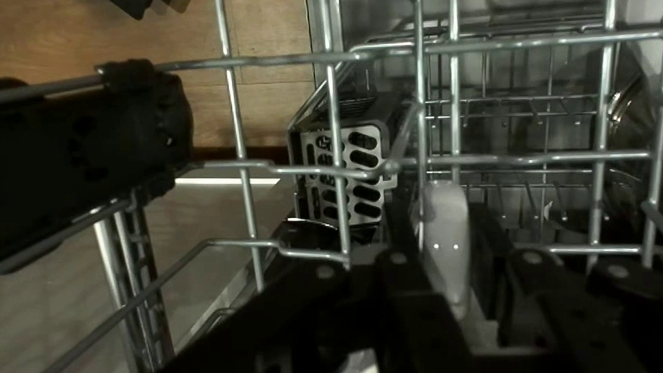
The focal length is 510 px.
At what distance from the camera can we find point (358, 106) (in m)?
0.496

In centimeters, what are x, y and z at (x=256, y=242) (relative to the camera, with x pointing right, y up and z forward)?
(-3.8, -2.9, 26.0)

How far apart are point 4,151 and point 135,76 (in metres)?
0.067

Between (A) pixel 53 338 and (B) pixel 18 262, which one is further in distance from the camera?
(A) pixel 53 338

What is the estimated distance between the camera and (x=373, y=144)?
0.441 m

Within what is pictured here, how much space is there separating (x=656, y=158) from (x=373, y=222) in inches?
10.64

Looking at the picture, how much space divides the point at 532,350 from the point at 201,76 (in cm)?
88.3

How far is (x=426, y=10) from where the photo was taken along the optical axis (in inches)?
22.96

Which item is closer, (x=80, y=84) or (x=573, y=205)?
(x=80, y=84)

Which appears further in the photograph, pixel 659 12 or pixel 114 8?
pixel 114 8

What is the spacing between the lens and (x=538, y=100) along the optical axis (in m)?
0.572

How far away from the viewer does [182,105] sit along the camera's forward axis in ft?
0.789

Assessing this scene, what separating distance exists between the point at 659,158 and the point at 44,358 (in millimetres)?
412

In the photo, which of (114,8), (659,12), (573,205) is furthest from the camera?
(114,8)

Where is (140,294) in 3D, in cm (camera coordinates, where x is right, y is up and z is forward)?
(-8.2, -4.6, 22.1)

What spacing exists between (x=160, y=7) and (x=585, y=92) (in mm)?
684

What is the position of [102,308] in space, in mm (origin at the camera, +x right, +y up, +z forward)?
(-197, -105, 444)

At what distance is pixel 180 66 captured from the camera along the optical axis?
0.233m

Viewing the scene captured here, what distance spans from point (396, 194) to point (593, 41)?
268 millimetres

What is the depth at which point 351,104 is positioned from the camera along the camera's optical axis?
513mm

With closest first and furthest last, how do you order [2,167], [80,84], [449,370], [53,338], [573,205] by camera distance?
[449,370] → [2,167] → [80,84] → [53,338] → [573,205]

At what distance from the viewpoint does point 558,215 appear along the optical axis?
0.600 metres

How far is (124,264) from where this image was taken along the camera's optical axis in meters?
0.226
